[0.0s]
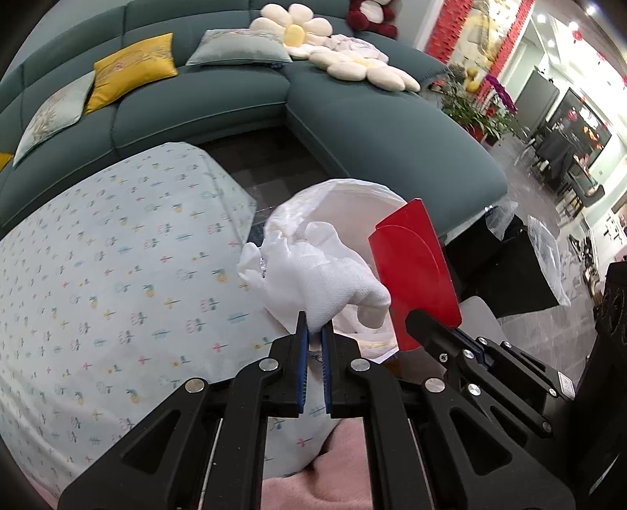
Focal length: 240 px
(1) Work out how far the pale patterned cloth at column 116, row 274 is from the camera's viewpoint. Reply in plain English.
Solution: Looks like 245 mm.
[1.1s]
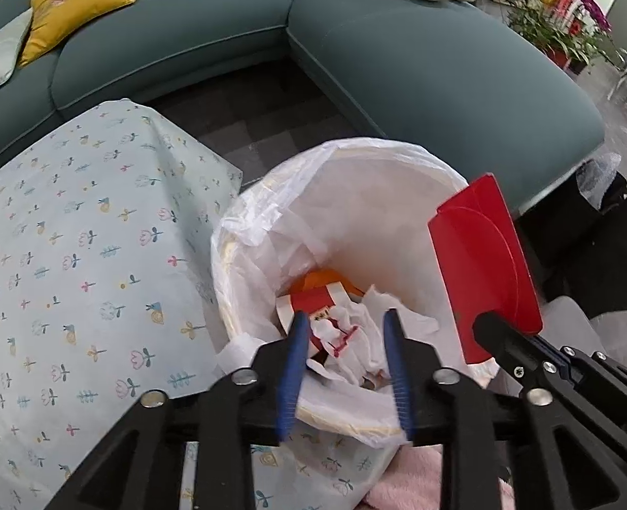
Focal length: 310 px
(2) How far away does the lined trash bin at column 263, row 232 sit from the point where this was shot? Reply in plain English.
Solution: The camera is 248 mm from the lined trash bin at column 263, row 232.
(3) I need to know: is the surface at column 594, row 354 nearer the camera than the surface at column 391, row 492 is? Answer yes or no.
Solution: Yes
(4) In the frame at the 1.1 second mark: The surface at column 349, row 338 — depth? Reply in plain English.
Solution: It's 358 mm away.
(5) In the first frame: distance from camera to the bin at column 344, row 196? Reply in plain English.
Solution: About 370 mm.
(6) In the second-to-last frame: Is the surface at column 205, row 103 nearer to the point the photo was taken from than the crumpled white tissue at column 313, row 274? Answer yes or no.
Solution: No
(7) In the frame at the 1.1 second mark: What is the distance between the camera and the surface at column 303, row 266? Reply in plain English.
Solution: 407 mm.
